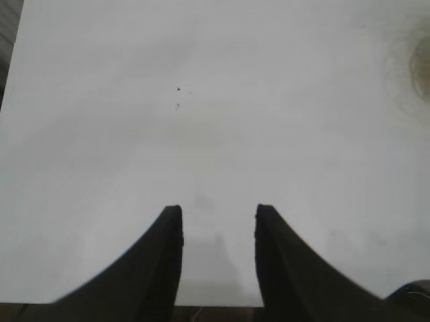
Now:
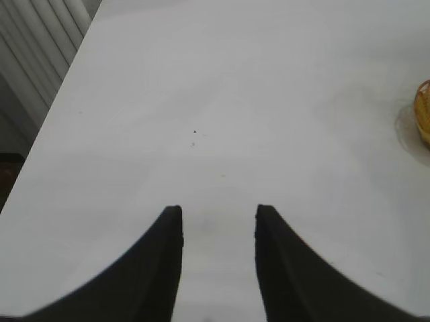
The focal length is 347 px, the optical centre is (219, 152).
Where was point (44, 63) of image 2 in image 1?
out of view
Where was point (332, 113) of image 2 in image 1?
[320, 31]
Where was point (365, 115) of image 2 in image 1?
[357, 31]
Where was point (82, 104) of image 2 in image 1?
[27, 44]
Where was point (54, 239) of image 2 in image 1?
[25, 207]
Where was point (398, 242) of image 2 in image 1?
[388, 178]
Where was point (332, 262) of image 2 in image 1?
[320, 205]
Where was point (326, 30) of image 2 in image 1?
out of view
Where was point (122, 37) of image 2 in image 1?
out of view
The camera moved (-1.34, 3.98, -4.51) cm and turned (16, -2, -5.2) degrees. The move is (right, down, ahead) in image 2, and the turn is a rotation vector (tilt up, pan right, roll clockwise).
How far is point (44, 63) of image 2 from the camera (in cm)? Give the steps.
Match in image 1: out of view, so can't triangulate
Depth by eye ~ 78.1 cm
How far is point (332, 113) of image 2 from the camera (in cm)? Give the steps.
Match in image 1: (320, 31)
Lens distortion: small
With the camera's turn undone = (320, 31) rotated by (-16, 2, 5.2) degrees = (334, 141)
Disparity in y = 141 - 113 = 28 px
Pixels from centre = 141 - 152 = -11 px
Depth = (focal length * move down - pixels from centre * move ahead) / disparity = (347 * 3.98 - (-11) * (-4.51)) / 28 = (1381.06 - 49.61) / 28 = 1331.45 / 28 = 47.6 cm
